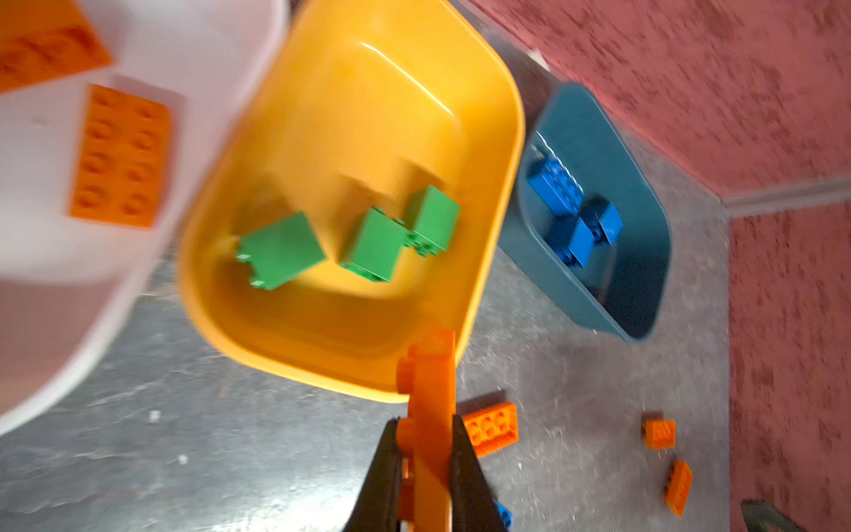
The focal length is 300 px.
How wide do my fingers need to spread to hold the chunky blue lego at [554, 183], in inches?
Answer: Just about 1.6 inches.
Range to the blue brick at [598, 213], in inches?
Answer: Around 13.8 inches.
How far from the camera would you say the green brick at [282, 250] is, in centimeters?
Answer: Close to 17.5 centimeters.
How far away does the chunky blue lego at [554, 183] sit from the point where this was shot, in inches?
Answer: About 12.7 inches.
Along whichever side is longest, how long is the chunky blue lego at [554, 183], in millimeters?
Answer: 70 millimeters.
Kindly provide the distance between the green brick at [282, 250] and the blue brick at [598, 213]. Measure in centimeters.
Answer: I get 34.2 centimeters.
